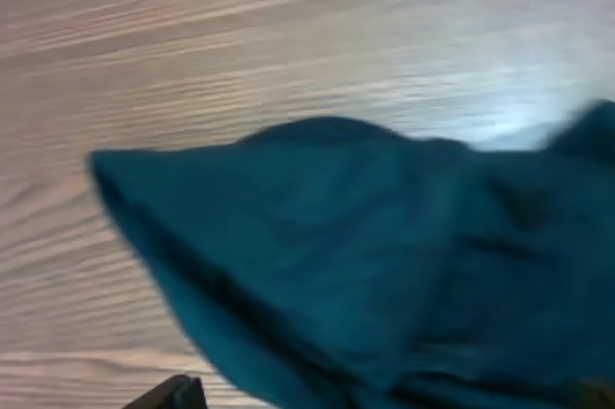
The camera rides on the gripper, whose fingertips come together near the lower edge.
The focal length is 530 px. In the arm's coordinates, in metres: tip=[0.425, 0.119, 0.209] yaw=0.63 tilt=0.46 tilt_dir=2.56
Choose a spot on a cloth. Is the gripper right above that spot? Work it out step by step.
Cloth: at (408, 280)
Going straight down, the gripper lands at: (451, 273)
Error right in the image ≈ -0.024 m
Error up in the image ≈ -0.005 m
Image right, in the arm's axes = (cos(yaw), sin(yaw)) = (cos(0.63), sin(0.63)) = (0.808, 0.589)
Image up, in the arm's axes = (-sin(yaw), cos(yaw)) = (-0.589, 0.808)
Move = error right * image right + error up * image up = -0.024 * (0.808, 0.589) + (-0.005) * (-0.589, 0.808) = (-0.016, -0.018) m
New position = tip + move = (0.425, 0.119) + (-0.016, -0.018) = (0.409, 0.101) m
Distance to move = sqrt((-0.016)^2 + (-0.018)^2) = 0.024 m
Lined up (within 0.02 m)? 0.024 >= 0.02, so no
